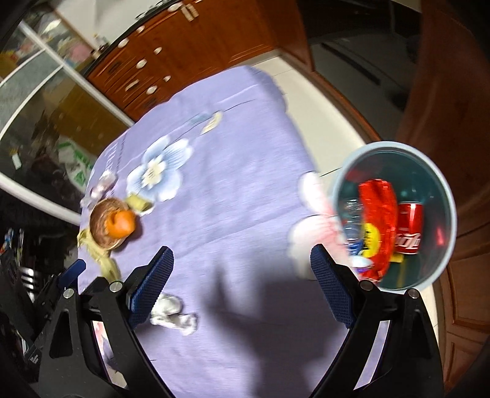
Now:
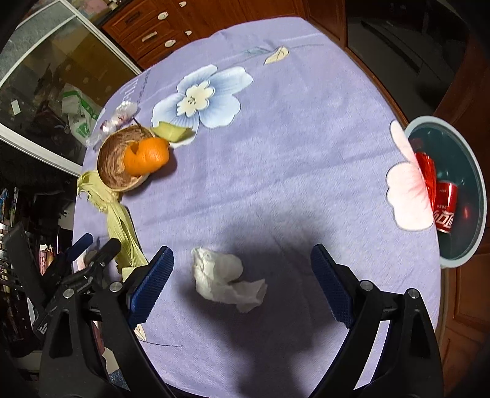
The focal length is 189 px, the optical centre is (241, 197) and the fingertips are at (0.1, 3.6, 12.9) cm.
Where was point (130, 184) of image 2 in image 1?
[114, 243]
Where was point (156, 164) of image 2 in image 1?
[127, 232]
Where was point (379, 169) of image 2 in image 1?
[282, 227]
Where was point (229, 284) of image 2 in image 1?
[169, 316]
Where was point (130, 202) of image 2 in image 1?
[117, 256]
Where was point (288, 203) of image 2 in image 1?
[209, 261]
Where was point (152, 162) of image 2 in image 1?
[124, 230]
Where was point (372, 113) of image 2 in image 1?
[282, 172]
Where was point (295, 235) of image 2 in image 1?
[214, 285]
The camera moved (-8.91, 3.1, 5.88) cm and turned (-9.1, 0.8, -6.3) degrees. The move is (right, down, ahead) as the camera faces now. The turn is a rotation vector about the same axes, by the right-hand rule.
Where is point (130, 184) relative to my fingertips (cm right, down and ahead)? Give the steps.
Same point in image 1: (114, 243)
Lens distortion: too large to triangulate
Depth ~ 22.8 cm
Right of the camera ~ -15.4 cm
Down from the camera ~ -1.8 cm
From the fingertips = (right, down, depth) - fingertips = (-15.4, -1.8, 22.8) - (0.1, 3.6, 12.9) = (-15.5, -5.4, 9.9) cm
Between the fingers? no
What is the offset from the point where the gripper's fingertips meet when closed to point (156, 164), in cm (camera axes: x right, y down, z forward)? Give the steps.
Same point in image 1: (127, 232)
Lens distortion: too large to triangulate
Depth ~ 19.0 cm
Right of the camera ~ -9.3 cm
Down from the camera ~ -3.6 cm
From the fingertips = (right, down, depth) - fingertips = (-9.3, -3.6, 19.0) - (0.1, 3.6, 12.9) = (-9.4, -7.2, 6.1) cm
Between the fingers? no
